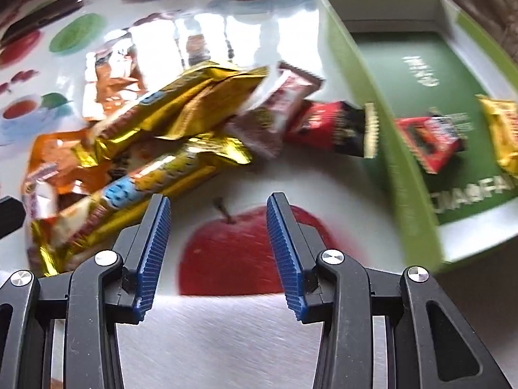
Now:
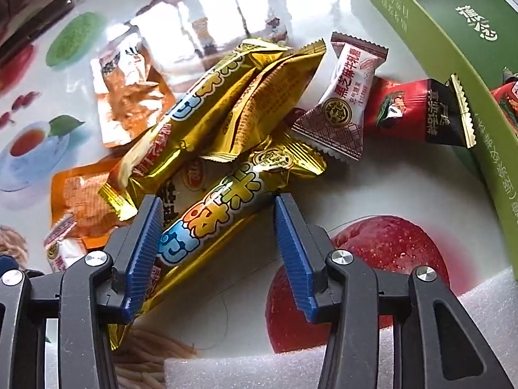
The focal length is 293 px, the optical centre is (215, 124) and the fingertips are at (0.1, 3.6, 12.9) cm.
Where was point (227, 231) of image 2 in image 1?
[163, 190]
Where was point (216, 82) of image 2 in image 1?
[178, 83]
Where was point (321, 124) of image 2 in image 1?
[249, 125]
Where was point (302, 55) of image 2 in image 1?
[248, 75]
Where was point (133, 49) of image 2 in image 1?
[124, 51]
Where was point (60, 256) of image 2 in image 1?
[35, 192]
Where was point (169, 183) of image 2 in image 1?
[126, 153]
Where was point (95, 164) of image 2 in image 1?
[73, 132]
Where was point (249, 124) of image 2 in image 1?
[194, 117]
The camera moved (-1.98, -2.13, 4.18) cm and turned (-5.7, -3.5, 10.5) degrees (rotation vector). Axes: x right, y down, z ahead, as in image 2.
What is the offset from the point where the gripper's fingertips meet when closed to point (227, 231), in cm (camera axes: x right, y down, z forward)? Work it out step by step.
In image 1: (163, 190)
Lens distortion: small
Corrected for the turn = (163, 190) rotated by (5.7, 3.5, -10.5) degrees = (192, 166)
Disparity in y = 166 - 231 = -65 px
Pixels from centre = 166 - 124 = 42 px
Depth = (focal length * move down - pixels from centre * move ahead) / disparity = (293 * (-2.13) - 42 * 4.18) / (-65) = (-624.09 - 175.56) / (-65) = -799.65 / (-65) = 12.3 cm
Right of the camera ~ 0.5 cm
Down from the camera ~ 4.7 cm
From the fingertips = (right, down, depth) - fingertips = (0.5, 4.7, 12.3) - (0.1, 3.6, 12.9) = (0.4, 1.1, -0.6) cm
Between the fingers? yes
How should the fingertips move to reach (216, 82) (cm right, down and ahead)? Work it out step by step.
In image 1: (178, 83)
Lens distortion: small
Corrected for the turn = (178, 83) rotated by (5.7, 3.5, -10.5) degrees = (186, 59)
Disparity in x = 186 - 216 = -30 px
Pixels from centre = 186 - 215 = -29 px
Depth = (focal length * move right - pixels from centre * move ahead) / disparity = (293 * (-1.98) - (-29) * 4.18) / (-30) = (-580.14 - (-121.22)) / (-30) = -458.92 / (-30) = 15.3 cm
Right of the camera = (x - centre x) * depth / focal length = (216 - 215) * 15.3 / 293 = 0.1 cm
Down from the camera = (y - centre y) * depth / focal length = (82 - 124) * 15.3 / 293 = -2.2 cm
From the fingertips = (right, down, depth) - fingertips = (0.1, -2.2, 15.3) - (0.1, 3.6, 12.9) = (0.0, -5.8, 2.4) cm
Between the fingers? no
